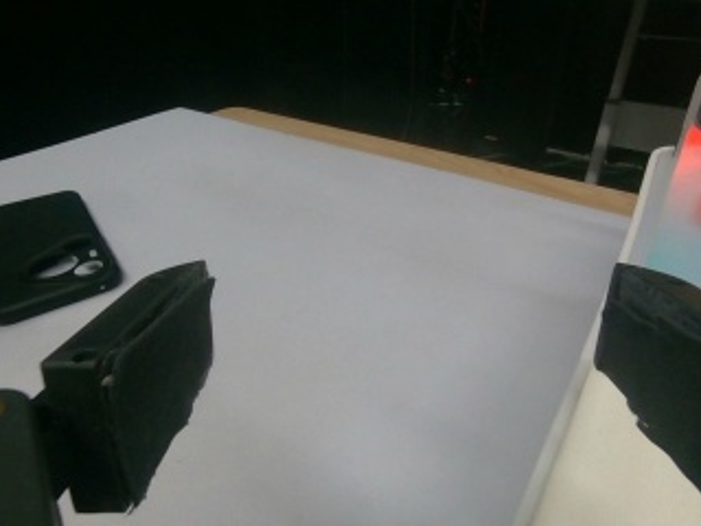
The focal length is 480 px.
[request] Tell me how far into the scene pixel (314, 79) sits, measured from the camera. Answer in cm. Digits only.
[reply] 158.2
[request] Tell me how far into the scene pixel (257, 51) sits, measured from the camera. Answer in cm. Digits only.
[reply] 154.7
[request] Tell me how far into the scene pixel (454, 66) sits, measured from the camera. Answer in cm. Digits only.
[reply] 195.9
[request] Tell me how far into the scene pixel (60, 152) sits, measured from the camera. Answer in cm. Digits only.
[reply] 52.6
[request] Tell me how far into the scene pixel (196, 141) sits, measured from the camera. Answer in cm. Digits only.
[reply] 54.6
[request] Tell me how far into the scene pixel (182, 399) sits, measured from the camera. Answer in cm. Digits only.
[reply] 8.1
